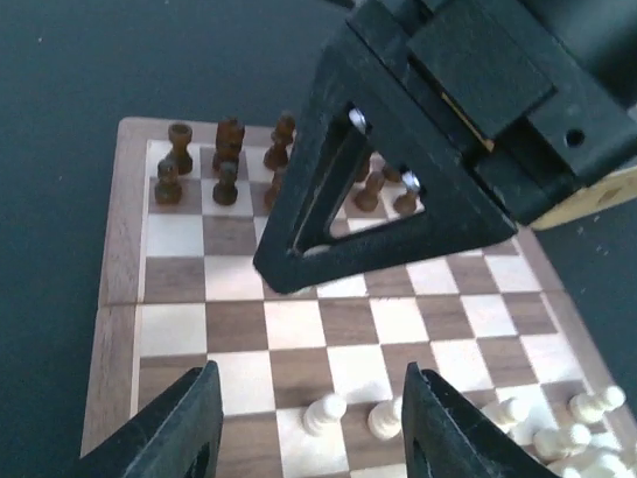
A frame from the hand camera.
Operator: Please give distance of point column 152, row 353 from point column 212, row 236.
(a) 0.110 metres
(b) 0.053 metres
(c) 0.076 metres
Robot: c
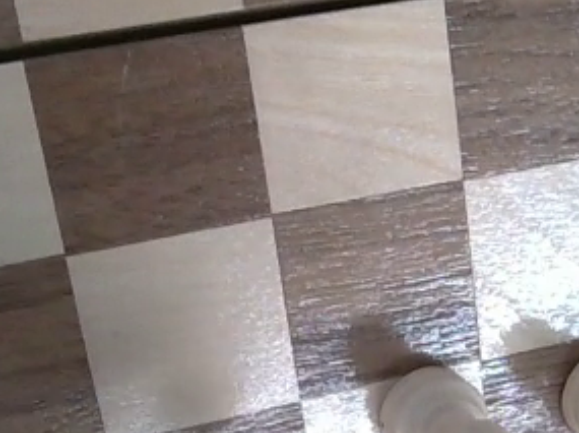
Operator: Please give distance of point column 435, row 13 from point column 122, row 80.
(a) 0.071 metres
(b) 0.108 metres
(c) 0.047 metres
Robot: c
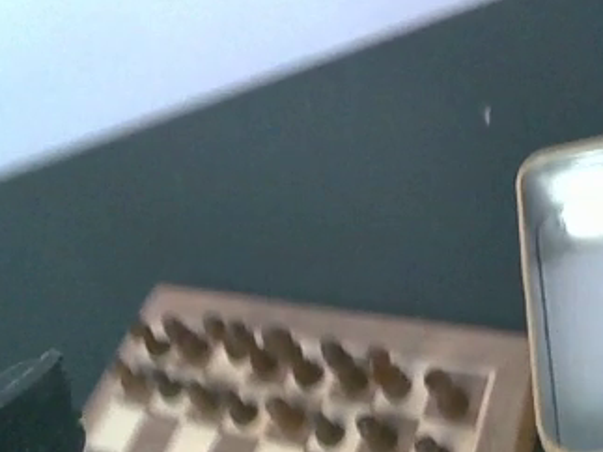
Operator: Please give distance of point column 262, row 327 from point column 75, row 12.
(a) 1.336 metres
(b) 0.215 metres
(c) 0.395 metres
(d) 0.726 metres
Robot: c
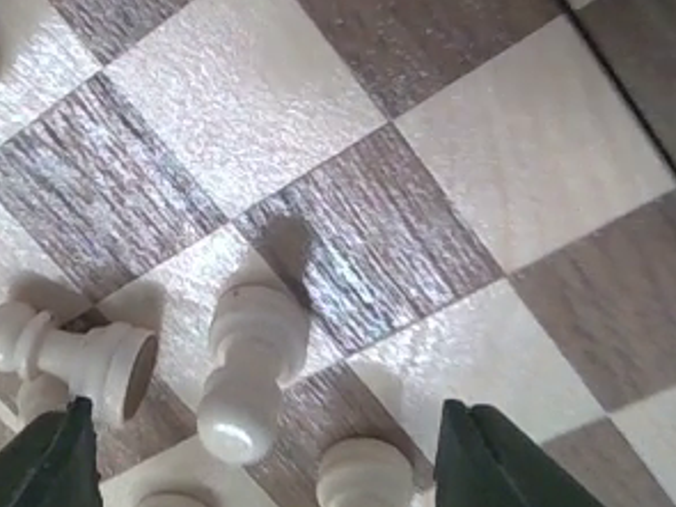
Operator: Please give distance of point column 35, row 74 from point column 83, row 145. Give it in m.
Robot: 0.013 metres
